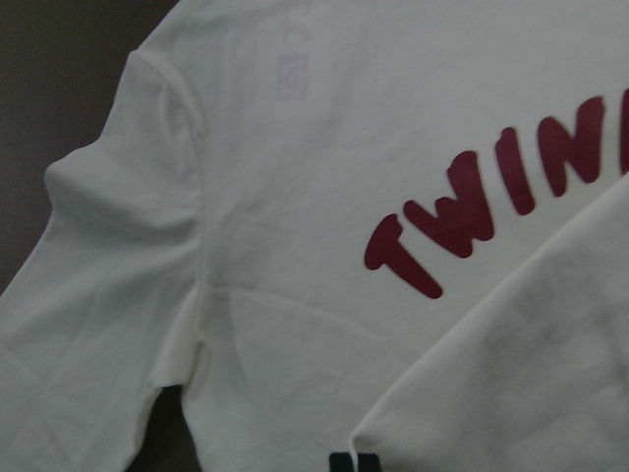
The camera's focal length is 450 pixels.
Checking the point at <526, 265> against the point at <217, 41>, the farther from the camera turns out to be the point at <217, 41>.
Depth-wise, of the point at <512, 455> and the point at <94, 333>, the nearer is the point at <512, 455>.
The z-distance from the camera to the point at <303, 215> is 0.26m.
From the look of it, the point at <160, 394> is 0.27m from the camera.
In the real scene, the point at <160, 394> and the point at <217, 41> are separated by 0.22m, point to point.
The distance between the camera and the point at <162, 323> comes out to 0.28m.
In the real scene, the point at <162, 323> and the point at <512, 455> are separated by 0.20m, point to point.
